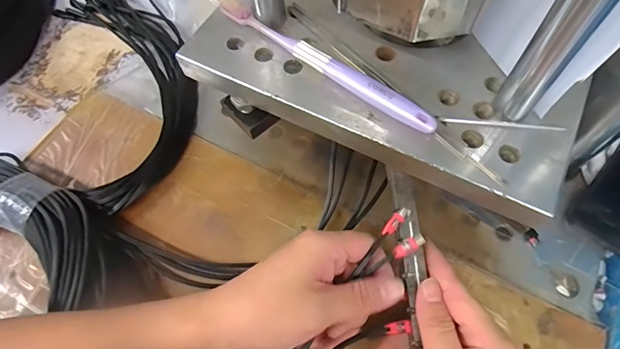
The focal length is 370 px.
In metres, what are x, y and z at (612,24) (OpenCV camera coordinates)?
(0.156, -0.077, 0.186)

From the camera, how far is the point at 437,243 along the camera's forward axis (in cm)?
32.7

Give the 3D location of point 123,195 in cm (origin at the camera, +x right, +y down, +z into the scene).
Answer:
(-16.6, 1.9, 34.2)

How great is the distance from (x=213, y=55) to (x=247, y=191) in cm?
13.1

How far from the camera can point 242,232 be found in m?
0.34

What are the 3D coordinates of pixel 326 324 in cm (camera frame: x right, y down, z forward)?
(1.1, 9.7, 24.0)

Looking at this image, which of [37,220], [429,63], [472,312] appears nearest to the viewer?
[472,312]

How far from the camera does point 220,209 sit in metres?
0.35

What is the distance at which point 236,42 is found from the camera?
286mm

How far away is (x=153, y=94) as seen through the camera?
41.1 centimetres

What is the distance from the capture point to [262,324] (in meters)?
0.23

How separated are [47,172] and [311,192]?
25.8 centimetres

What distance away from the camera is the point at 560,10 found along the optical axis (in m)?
0.18

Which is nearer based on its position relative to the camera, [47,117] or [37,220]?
[37,220]

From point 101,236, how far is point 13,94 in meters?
0.29

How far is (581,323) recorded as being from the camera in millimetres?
293

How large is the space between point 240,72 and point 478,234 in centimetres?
24.6

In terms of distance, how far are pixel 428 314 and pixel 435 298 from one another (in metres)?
0.01

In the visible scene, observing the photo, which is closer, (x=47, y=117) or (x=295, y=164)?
(x=295, y=164)

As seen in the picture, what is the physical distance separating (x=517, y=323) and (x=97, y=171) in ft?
1.33

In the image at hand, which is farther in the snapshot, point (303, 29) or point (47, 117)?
point (47, 117)

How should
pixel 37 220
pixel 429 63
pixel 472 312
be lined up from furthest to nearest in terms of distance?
1. pixel 37 220
2. pixel 429 63
3. pixel 472 312

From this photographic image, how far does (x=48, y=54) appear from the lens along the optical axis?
1.610 ft
